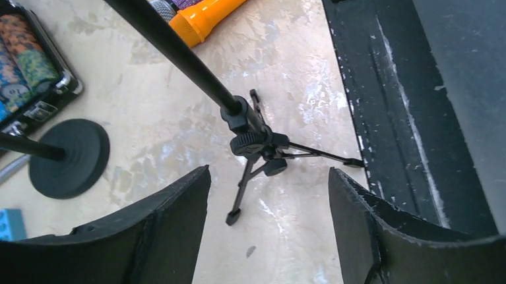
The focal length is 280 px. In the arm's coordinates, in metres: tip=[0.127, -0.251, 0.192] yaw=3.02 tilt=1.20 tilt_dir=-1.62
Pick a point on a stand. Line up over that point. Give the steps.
Stand: pixel (257, 142)
Where the gripper would land: (302, 206)
Gap right in the picture ≈ -0.012 m
Gap up in the picture ≈ 0.026 m
Picture right, in the arm's axes = (cos(yaw), sin(yaw)) = (cos(3.02), sin(3.02)) = (-0.993, 0.121)
Picture up, in the arm's axes = (-sin(yaw), cos(yaw)) = (-0.121, -0.993)
Move = gap right * picture right + gap up * picture up = -0.012 * (-0.993, 0.121) + 0.026 * (-0.121, -0.993) = (0.009, -0.027) m
New position = tip + move = (0.127, -0.251) + (0.009, -0.027) = (0.136, -0.278) m
Length of the move = sqrt(0.009^2 + (-0.027)^2) = 0.028 m
Lined up before moving (within 0.02 m)? 0.028 >= 0.02, so no
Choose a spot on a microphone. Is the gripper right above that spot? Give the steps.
Microphone: pixel (192, 23)
Where the gripper would land: (302, 206)
Gap right in the picture ≈ -0.137 m
Gap up in the picture ≈ 0.232 m
Picture right, in the arm's axes = (cos(yaw), sin(yaw)) = (cos(3.02), sin(3.02)) = (-0.993, 0.121)
Picture up, in the arm's axes = (-sin(yaw), cos(yaw)) = (-0.121, -0.993)
Move = gap right * picture right + gap up * picture up = -0.137 * (-0.993, 0.121) + 0.232 * (-0.121, -0.993) = (0.108, -0.247) m
New position = tip + move = (0.127, -0.251) + (0.108, -0.247) = (0.235, -0.498) m
Length of the move = sqrt(0.108^2 + (-0.247)^2) = 0.270 m
Lined up (within 0.02 m)? 0.270 >= 0.02, so no
